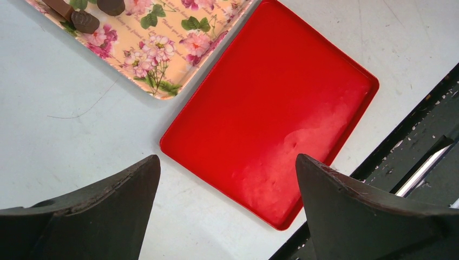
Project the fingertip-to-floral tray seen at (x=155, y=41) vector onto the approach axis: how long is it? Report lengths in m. About 0.20 metres
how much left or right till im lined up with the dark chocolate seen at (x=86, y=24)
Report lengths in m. 0.17 metres to the left
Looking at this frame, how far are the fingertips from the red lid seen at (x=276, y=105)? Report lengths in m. About 0.18 metres
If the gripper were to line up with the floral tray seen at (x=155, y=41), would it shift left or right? Left
